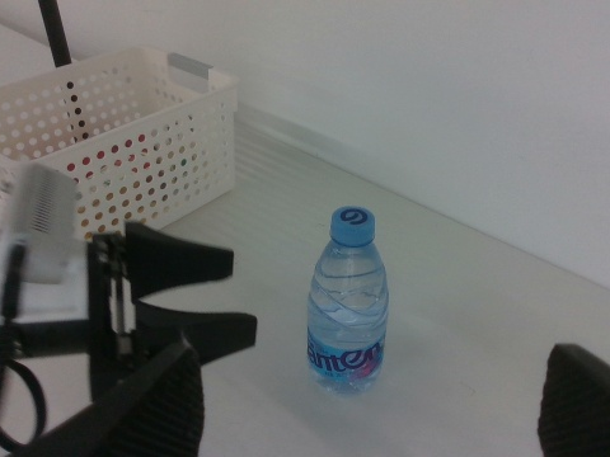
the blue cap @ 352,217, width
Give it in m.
Somewhere near 0.030 m.

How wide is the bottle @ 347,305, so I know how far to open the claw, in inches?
The bottle @ 347,305: about 2.4 in.

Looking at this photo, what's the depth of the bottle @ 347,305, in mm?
Roughly 417 mm from the viewpoint.

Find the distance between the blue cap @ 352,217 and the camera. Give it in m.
0.395 m, roughly.

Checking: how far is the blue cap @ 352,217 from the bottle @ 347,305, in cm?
Best guess: 6.7 cm.

